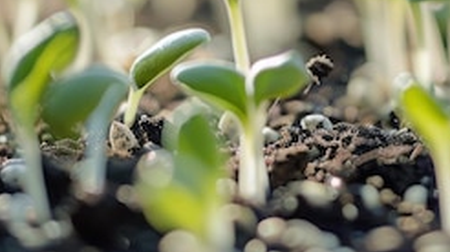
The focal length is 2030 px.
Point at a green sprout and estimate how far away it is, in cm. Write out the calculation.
Pixel: (32, 88)
Edge pixels: (37, 220), (48, 17)
Apparent size = sqrt((48 - 37)^2 + (220 - 17)^2) = 203 px
Physical size ≈ 3.8 cm
Depth = focal length * physical size / apparent size = 2030 * 3.8 / 203 = 38.0 cm
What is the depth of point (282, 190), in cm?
39.8
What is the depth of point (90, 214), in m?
0.378
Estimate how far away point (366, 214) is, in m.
0.389
